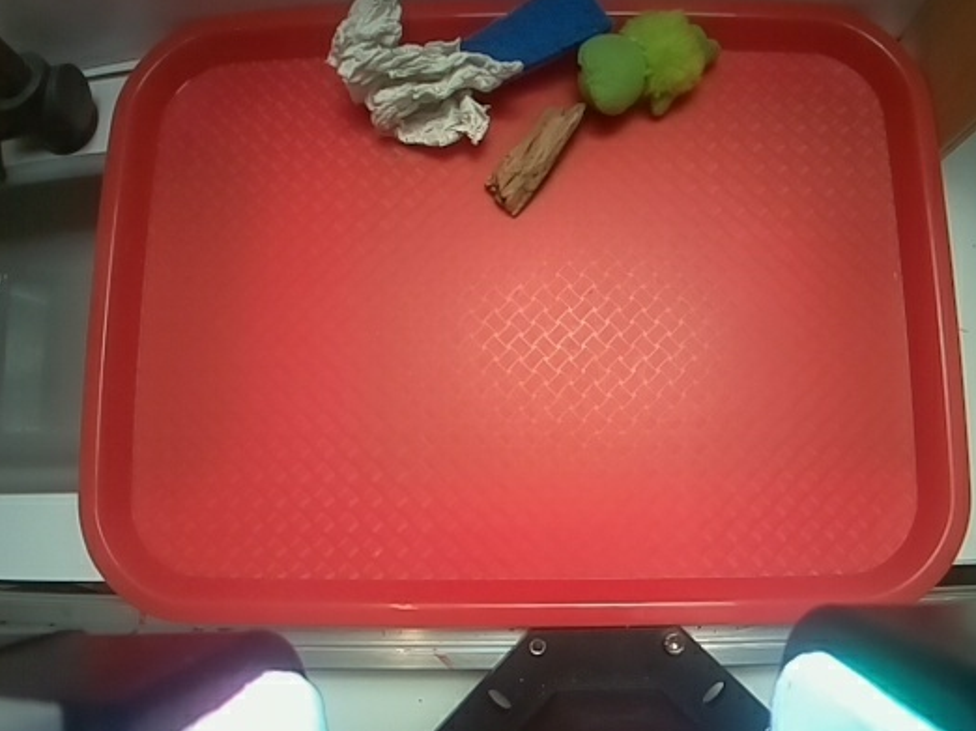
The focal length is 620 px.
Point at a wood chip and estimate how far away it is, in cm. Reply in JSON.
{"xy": [535, 157], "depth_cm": 28.9}
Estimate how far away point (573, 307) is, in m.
0.29
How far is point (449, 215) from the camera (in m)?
0.30
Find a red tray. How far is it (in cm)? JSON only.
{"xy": [520, 395], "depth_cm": 29.2}
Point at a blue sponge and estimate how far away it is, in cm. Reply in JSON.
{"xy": [539, 21], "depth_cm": 28.7}
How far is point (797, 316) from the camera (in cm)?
29.2
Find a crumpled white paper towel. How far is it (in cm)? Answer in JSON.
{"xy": [410, 73], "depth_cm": 28.4}
